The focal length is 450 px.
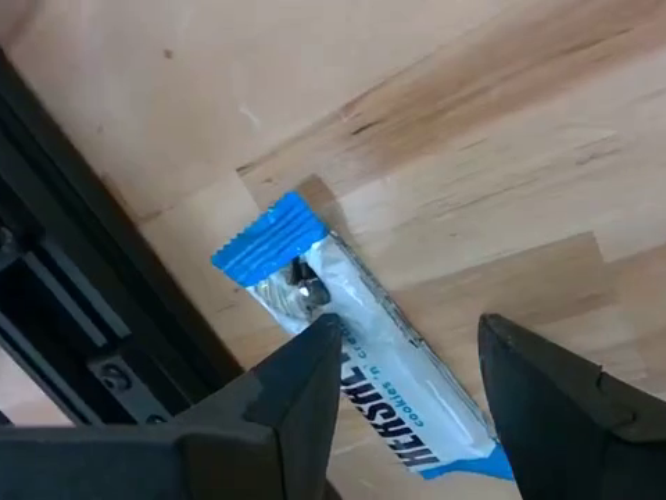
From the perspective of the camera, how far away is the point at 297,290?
0.107 m

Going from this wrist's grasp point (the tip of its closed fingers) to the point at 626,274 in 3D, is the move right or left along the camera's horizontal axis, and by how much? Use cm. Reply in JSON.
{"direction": "right", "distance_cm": 3.5}

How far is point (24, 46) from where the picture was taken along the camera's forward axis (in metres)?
0.116

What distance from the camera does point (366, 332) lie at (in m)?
0.105

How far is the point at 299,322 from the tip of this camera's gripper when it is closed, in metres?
0.028

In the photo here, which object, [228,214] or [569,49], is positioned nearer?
[569,49]

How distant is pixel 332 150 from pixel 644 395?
0.229ft

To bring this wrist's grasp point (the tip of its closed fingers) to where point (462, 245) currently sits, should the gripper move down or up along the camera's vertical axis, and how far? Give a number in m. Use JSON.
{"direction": "up", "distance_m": 0.021}

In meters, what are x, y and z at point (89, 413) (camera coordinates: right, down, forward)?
(-0.077, 0.052, 0.148)

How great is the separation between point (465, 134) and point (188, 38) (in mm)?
60

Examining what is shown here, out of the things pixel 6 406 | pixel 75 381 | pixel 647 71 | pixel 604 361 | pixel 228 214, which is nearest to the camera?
pixel 647 71

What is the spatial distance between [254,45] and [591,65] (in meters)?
0.061

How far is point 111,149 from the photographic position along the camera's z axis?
0.400ft

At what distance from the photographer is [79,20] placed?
0.344ft

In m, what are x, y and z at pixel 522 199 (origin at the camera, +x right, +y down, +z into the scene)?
(0.035, -0.009, 0.081)

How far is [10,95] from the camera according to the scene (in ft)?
0.387

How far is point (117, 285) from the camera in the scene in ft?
0.421

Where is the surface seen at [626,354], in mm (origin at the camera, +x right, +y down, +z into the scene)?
(61, 22, 87)

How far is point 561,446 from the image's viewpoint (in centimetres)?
6.6

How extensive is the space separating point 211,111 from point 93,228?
0.052 m

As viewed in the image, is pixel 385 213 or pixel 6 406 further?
pixel 6 406

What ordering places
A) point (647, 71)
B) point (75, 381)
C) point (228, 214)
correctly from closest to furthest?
point (647, 71)
point (228, 214)
point (75, 381)

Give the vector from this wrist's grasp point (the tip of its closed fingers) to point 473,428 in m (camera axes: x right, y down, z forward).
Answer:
(0.016, 0.024, 0.001)

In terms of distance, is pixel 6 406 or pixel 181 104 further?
pixel 6 406

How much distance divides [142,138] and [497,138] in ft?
0.279

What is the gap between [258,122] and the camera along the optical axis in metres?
0.098
